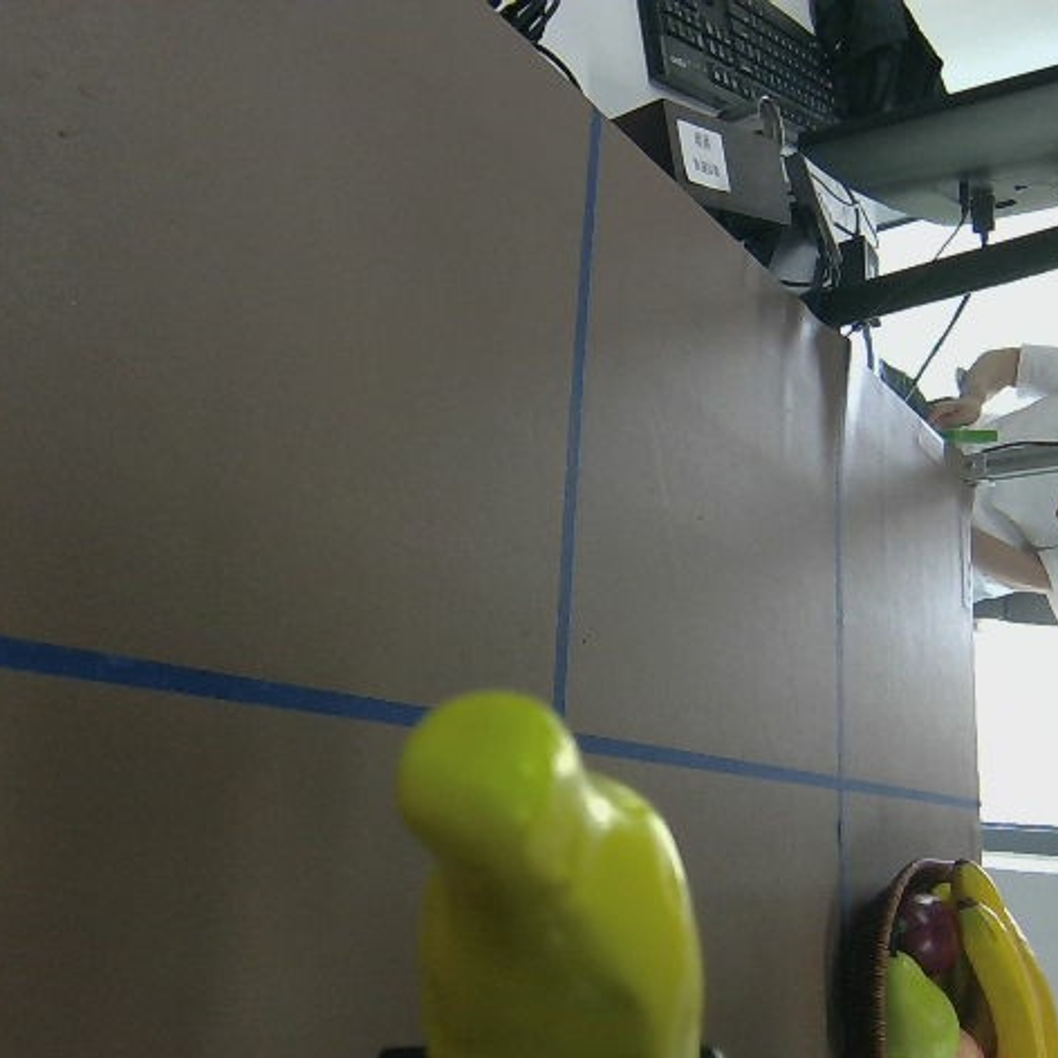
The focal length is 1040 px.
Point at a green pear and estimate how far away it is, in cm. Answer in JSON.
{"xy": [920, 1018], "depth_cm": 77.2}
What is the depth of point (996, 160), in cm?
90.0
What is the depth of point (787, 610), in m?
0.809
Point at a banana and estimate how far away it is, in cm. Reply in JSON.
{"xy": [991, 947], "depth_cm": 84.1}
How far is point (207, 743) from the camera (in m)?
0.396
